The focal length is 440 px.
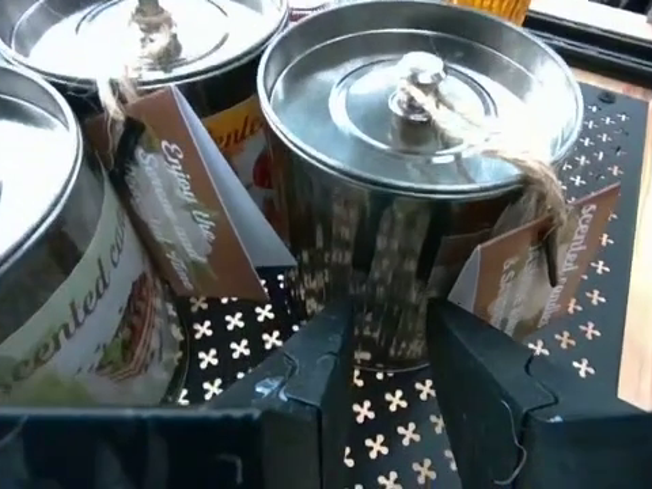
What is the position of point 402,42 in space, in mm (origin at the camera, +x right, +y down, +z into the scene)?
(20, -52, 114)

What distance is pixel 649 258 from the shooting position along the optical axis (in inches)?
13.82

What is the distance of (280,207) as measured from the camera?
0.382 feet

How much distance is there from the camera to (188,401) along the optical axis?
0.481 feet

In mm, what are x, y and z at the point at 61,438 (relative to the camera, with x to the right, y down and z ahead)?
(-21, 16, 36)

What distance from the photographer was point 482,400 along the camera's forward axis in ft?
0.231

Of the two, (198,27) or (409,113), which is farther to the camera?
(198,27)

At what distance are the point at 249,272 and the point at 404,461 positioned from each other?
78 millimetres

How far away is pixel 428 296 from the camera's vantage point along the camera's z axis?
10.4cm

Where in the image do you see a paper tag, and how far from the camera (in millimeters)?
(533, 265), 90 millimeters

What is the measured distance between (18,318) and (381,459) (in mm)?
105

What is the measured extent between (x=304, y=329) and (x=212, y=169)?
40mm

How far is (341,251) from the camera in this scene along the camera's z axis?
0.330 feet

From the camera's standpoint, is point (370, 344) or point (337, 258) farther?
point (370, 344)

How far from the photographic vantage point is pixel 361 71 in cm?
10.7

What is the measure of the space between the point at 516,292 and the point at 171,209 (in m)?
0.081

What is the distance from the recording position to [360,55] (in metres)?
0.111

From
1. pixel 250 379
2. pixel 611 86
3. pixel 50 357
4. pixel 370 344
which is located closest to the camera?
pixel 250 379
